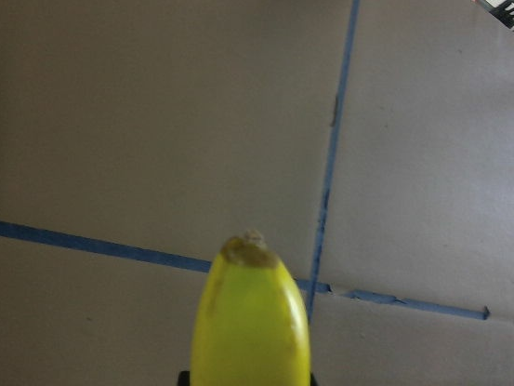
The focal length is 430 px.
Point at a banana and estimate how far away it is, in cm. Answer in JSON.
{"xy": [250, 341], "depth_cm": 12.4}
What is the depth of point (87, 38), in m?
0.330
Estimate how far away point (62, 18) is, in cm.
32.2
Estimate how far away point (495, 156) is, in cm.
59.0
